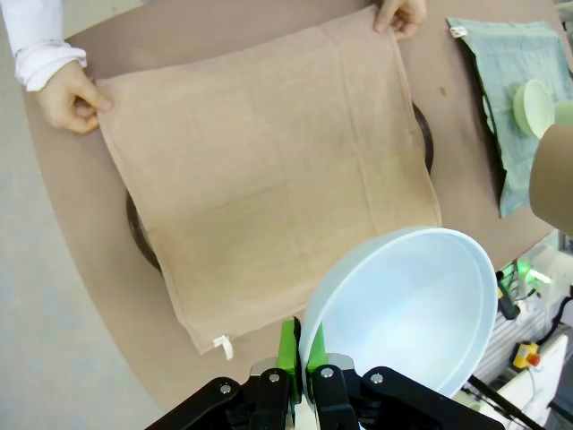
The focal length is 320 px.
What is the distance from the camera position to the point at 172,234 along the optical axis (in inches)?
15.35

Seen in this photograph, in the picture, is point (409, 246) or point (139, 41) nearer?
point (409, 246)

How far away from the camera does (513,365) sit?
88.6 centimetres

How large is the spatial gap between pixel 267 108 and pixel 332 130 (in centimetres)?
9.4

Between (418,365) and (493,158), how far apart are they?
531mm

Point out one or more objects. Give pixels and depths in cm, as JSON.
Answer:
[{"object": "tan mat", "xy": [269, 171], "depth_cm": 40.4}, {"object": "bowl", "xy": [407, 309], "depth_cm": 16.3}]

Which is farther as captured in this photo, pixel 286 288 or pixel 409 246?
pixel 286 288

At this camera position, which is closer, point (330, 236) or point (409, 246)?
point (409, 246)

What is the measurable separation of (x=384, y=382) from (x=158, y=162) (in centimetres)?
35.3

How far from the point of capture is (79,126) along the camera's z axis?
31.5 cm

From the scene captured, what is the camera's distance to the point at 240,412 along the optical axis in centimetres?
9.1

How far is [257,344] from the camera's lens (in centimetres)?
46.7

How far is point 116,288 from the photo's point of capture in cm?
38.2

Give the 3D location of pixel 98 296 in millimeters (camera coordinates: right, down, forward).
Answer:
(-243, 99, 375)

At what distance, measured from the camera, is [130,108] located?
345 mm

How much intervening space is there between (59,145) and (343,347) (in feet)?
1.27

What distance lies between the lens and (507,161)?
478 millimetres

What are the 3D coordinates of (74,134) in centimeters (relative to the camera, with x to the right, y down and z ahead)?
(-25.5, -10.7, 33.4)
